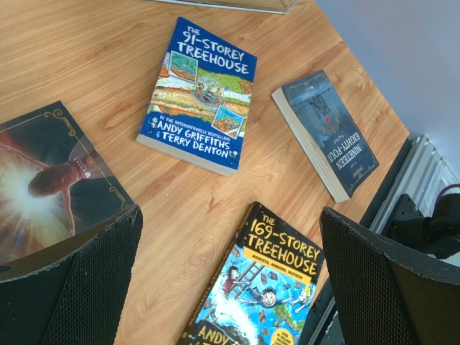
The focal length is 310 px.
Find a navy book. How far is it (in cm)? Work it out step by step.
Position in the image: (307, 98)
Edge pixels: (295, 80), (358, 185)
Apparent size = √((358 − 295)² + (185 − 80)²) = 122 px
True size ≈ 20.8 cm
Distance from the camera = focal length × true size ÷ apparent size = 310 × 20.8 ÷ 122 = 52.9 cm
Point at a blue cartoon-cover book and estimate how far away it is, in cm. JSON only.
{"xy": [254, 305], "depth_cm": 36.7}
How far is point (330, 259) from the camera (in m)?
0.132
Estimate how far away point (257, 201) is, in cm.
42.0
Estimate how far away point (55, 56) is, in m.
0.356
